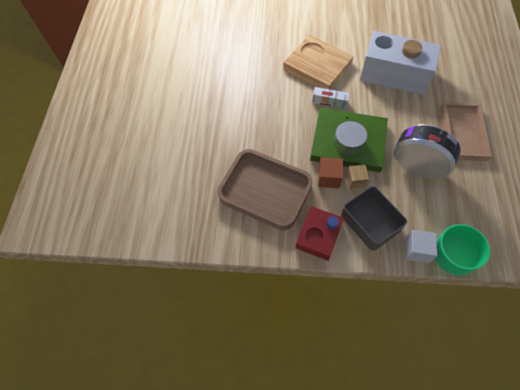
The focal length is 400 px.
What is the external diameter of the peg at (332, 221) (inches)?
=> 0.6
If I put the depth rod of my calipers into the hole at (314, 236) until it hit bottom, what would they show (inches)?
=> 0.2
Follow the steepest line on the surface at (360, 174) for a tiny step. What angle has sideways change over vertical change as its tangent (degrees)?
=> 90
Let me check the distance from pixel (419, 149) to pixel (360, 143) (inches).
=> 3.3
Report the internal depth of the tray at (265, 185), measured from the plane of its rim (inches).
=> 0.5
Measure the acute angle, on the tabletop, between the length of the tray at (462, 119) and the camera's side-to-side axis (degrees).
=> 86
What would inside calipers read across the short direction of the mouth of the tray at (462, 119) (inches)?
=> 1.9
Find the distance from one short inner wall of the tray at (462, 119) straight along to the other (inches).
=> 3.6
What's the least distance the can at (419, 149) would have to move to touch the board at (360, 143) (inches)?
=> 0.6
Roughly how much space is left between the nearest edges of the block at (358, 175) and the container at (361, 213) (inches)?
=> 0.5
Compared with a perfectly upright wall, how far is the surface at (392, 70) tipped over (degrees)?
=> 0
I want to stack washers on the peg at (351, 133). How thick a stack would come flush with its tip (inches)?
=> 0.9
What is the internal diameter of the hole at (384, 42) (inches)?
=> 1.2
